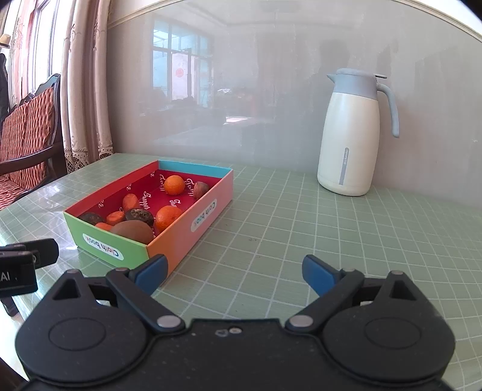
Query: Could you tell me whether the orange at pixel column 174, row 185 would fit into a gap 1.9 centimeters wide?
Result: Nope
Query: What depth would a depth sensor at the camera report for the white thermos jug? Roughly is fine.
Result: 38 centimeters
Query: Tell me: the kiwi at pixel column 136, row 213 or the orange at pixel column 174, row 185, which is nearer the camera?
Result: The kiwi
